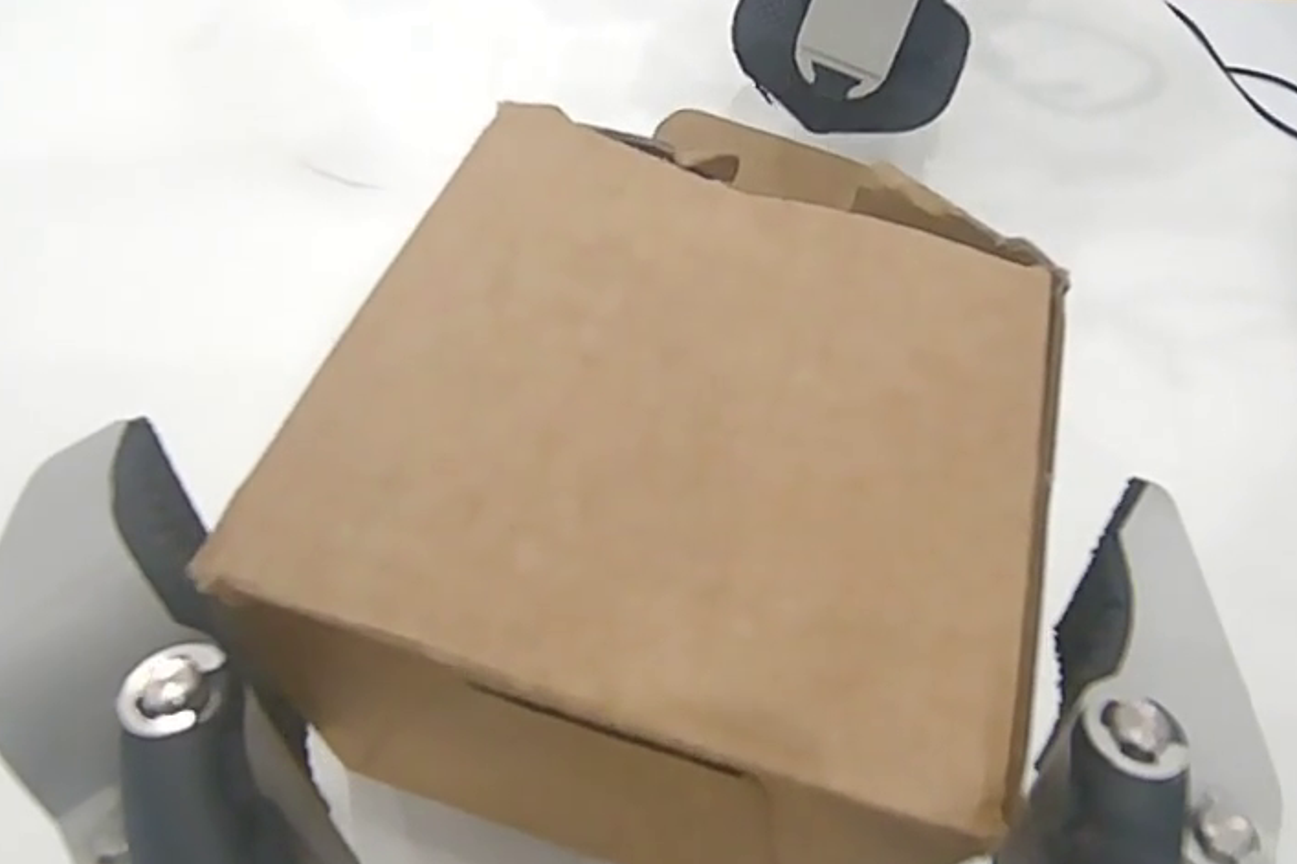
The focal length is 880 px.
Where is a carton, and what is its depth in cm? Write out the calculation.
Position in the image: (685, 459)
Opposite edges: (319, 370), (1040, 615)
Size in pixels = sqrt((1040 - 319)**2 + (615 - 370)**2) = 761 px
True size ~ 8.0 cm
Distance = focal length * true size / size in pixels = 880 * 8.0 / 761 = 9.3 cm
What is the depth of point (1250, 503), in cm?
20.4
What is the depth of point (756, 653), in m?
0.082
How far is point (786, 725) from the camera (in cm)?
7.9
